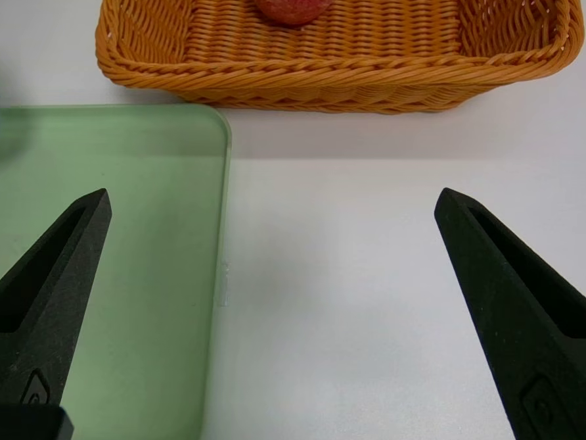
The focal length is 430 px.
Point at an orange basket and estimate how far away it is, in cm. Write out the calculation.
Pixel: (336, 80)
Edges: (95, 48), (581, 48)
Size in pixels = 581 - 95 = 486 px
Real size ≈ 29.1 cm
Distance = focal length · real size / size in pixels = 430 · 29.1 / 486 = 25.7 cm
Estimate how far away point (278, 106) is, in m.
0.343
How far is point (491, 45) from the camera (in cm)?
30.2
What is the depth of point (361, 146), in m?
0.332
